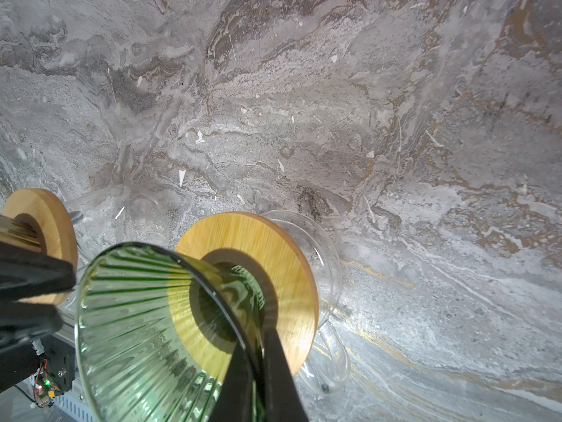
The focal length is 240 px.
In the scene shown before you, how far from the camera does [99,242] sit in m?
0.325

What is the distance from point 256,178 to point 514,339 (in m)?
0.235

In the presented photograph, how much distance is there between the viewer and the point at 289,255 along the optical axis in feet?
0.429

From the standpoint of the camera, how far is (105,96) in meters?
0.302

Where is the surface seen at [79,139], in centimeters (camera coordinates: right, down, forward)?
(-30.5, -10.2, 32.4)

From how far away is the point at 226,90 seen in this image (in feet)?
0.809

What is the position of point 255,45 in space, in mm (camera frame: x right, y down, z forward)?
(-26, -156, 233)

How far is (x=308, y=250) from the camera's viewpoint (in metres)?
0.232

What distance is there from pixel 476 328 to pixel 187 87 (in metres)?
0.343

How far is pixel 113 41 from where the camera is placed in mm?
289

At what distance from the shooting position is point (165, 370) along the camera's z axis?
12.7 cm

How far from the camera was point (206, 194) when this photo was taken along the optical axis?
0.264m

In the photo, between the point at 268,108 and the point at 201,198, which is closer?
the point at 268,108

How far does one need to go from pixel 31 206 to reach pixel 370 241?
28.9cm

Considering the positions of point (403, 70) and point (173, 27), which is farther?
point (173, 27)

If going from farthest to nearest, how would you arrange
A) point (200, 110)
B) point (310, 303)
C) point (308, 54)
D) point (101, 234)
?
1. point (101, 234)
2. point (200, 110)
3. point (308, 54)
4. point (310, 303)

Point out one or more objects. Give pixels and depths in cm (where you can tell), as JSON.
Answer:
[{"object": "green dripper", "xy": [132, 329], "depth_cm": 12.1}, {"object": "clear carafe", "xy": [322, 248]}]

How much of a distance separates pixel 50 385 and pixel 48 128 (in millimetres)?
415
